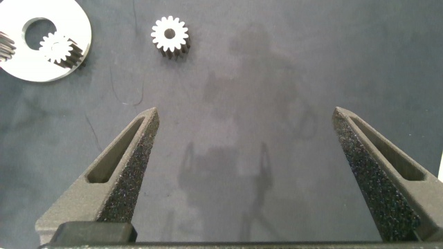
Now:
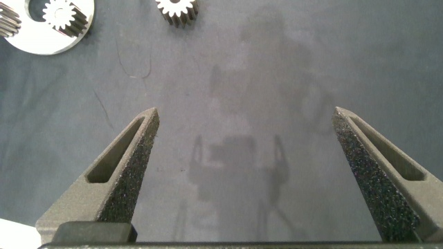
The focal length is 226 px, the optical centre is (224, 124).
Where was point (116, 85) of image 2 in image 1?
[108, 111]
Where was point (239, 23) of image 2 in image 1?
[228, 59]
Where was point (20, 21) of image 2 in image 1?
[14, 48]
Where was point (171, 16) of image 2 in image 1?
[165, 50]
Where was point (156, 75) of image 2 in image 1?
[148, 103]
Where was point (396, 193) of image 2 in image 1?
on the gripper
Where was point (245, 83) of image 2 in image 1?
[231, 114]
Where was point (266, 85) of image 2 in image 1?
[251, 117]
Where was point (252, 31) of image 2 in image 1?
[239, 66]
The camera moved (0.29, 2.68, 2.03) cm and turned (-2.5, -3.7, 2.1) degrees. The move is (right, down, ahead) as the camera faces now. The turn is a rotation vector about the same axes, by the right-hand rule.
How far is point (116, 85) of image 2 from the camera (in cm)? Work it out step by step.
Same point in image 1: (108, 111)
Lens distortion: small
With the camera's turn undone = (108, 111) rotated by (2.5, 3.7, -2.1) degrees = (125, 106)
Disparity in y = 106 − 85 = 21 px
Pixels from centre = 106 − 124 = -18 px
Depth = (focal length × move down − pixels from centre × move ahead) / disparity = (226 × 2.68 − (-18) × 2.03) / 21 = (605.68 − (-36.54)) / 21 = 642.22 / 21 = 30.6 cm
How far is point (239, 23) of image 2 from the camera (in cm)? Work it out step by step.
Same point in image 1: (228, 59)
Lens distortion: small
With the camera's turn undone = (228, 59) rotated by (2.5, 3.7, -2.1) degrees = (240, 48)
Disparity in y = 48 − 23 = 25 px
Pixels from centre = 48 − 124 = -76 px
Depth = (focal length × move down − pixels from centre × move ahead) / disparity = (226 × 2.68 − (-76) × 2.03) / 25 = (605.68 − (-154.28)) / 25 = 759.96 / 25 = 30.4 cm
